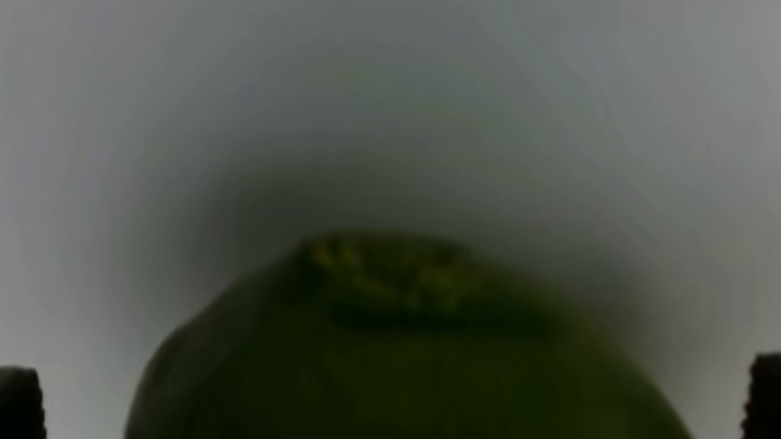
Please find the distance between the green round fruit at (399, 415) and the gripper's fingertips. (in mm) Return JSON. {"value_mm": 22}
